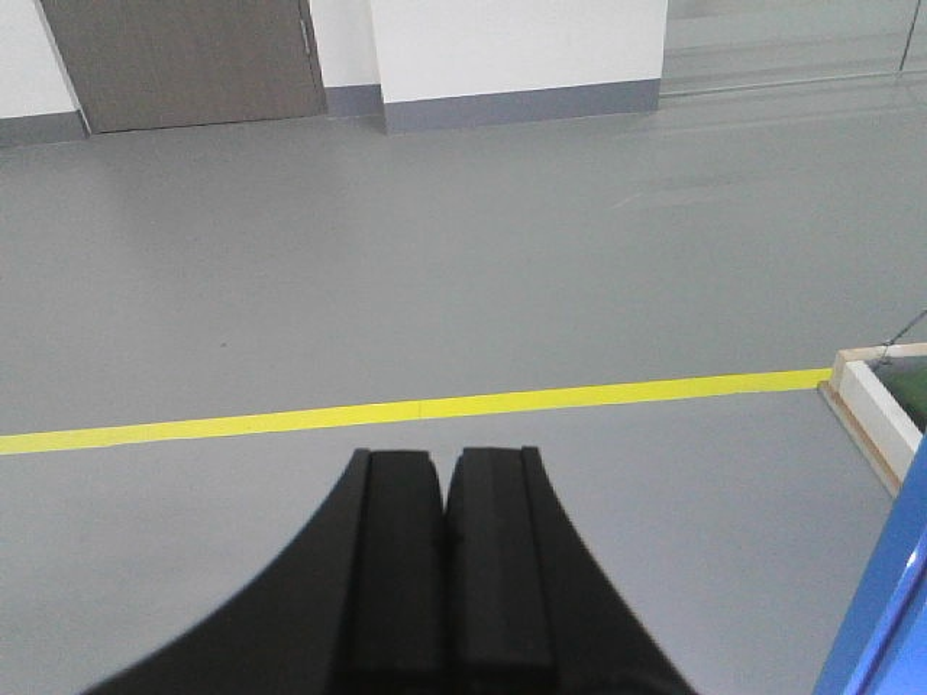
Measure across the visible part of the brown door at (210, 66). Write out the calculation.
Real size ≈ 98.1 cm
Endpoints: (65, 66), (319, 66)
Apparent size = 319 - 65 = 254 px
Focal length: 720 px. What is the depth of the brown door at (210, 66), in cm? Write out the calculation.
Depth = focal length * real size / apparent size = 720 * 98.1 / 254 = 278.1 cm
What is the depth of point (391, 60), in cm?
251.1
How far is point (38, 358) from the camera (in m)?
1.741
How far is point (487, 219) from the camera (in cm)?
206.6
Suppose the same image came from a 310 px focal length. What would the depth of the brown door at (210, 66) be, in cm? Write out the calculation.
Depth = focal length * real size / apparent size = 310 * 98.1 / 254 = 119.7 cm
